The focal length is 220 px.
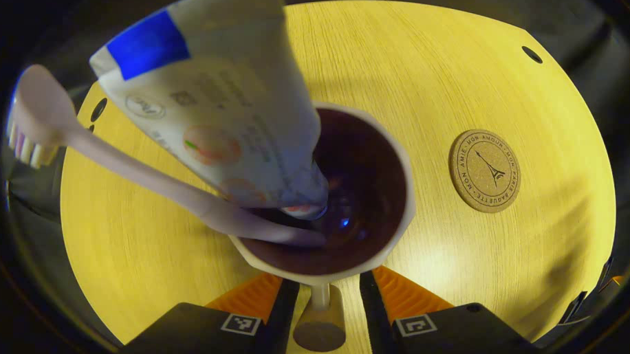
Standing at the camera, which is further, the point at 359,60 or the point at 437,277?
the point at 359,60

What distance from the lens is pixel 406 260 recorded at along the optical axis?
6.03 inches

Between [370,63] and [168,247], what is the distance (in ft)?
0.965

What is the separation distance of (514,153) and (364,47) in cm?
21.5

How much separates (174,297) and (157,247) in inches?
2.44

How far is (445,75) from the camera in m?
0.187

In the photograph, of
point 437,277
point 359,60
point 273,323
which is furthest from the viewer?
point 359,60

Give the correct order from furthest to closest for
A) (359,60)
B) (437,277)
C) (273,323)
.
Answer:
(359,60) > (437,277) > (273,323)

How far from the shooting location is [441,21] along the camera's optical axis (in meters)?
0.210

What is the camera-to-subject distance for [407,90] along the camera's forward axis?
0.185 meters

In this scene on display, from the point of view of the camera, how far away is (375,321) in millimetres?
71

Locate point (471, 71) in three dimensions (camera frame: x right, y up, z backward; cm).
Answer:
(18.7, 14.4, -18.6)

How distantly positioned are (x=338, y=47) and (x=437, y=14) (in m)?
0.215

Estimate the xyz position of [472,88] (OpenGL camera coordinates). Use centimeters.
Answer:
(17.6, 11.2, -18.1)

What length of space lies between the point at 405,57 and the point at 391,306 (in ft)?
0.837

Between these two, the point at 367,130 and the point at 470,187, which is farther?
the point at 470,187

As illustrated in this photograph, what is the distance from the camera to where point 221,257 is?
0.544ft

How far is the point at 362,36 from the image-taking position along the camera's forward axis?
0.207 metres

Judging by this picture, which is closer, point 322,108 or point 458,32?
point 322,108

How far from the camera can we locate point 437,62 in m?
0.192

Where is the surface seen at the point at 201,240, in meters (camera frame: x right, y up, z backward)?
(-0.101, -0.065, -0.170)

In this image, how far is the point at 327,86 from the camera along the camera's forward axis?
7.56 inches

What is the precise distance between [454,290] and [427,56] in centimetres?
28.1
